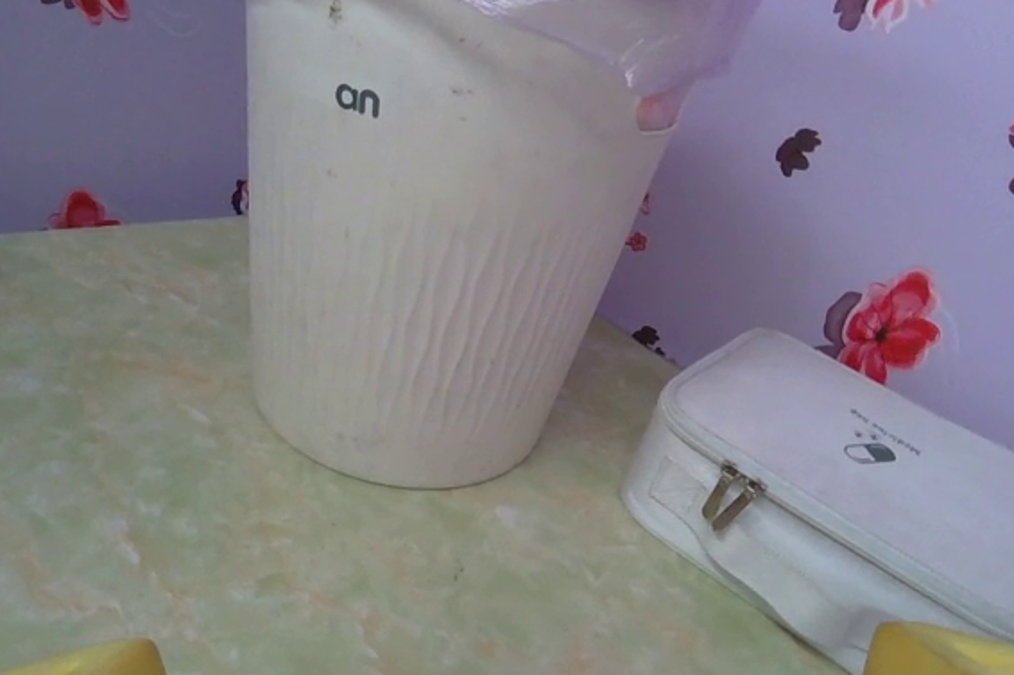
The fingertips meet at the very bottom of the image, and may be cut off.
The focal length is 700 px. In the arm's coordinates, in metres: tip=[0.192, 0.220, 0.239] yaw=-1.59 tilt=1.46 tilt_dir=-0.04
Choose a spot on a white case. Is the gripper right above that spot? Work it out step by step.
White case: at (887, 516)
Where the gripper would land: below the picture
Offset right in the picture ≈ 0.258 m
Offset up in the picture ≈ 0.245 m
Picture right, in the arm's axes = (cos(yaw), sin(yaw)) = (cos(-1.59), sin(-1.59)) = (-0.019, -1.000)
Picture up, in the arm's axes = (-sin(yaw), cos(yaw)) = (1.000, -0.019)
Move = offset right * picture right + offset up * picture up = 0.258 * (-0.019, -1.000) + 0.245 * (1.000, -0.019) = (0.240, -0.263) m
Goal = tip + move = (0.192, 0.220) + (0.240, -0.263) = (0.432, -0.043) m
Distance to move = sqrt(0.240^2 + (-0.263)^2) = 0.356 m
Lined up (within 0.02 m)? 0.356 >= 0.02, so no
